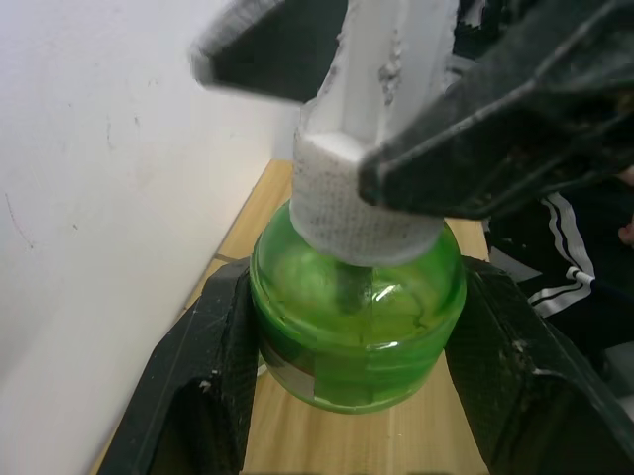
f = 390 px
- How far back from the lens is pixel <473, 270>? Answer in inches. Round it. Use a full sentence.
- The estimated depth of pixel <473, 270> from the camera is 3 in.
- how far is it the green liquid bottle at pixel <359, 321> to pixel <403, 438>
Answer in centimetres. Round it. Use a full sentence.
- The straight-line distance between the green liquid bottle at pixel <359, 321> and pixel <403, 438> is 27 cm.
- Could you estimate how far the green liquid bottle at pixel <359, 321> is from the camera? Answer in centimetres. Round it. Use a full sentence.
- The range from the camera to the green liquid bottle at pixel <359, 321> is 6 cm.
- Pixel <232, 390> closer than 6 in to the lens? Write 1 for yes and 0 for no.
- 1
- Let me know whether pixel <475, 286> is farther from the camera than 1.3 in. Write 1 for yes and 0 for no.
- 1
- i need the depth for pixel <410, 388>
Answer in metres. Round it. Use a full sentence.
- Pixel <410, 388> has a depth from the camera of 0.08 m.
